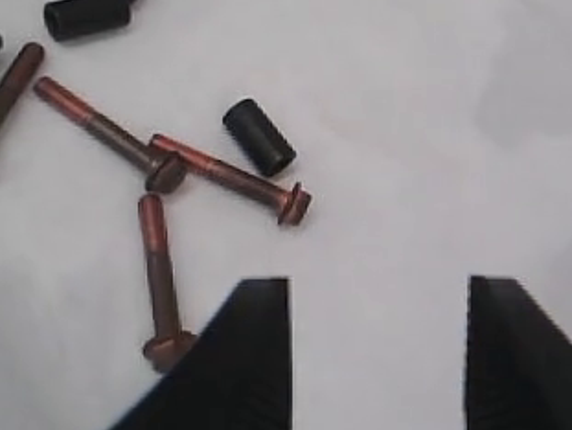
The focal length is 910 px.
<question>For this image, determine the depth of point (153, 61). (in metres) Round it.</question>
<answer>0.40</answer>
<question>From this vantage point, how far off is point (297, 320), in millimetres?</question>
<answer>365</answer>
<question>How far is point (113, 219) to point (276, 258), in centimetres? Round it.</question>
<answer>7</answer>
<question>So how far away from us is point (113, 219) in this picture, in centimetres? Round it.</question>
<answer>36</answer>
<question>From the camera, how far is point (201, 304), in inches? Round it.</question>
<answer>14</answer>
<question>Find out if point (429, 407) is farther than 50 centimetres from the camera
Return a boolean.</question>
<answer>False</answer>
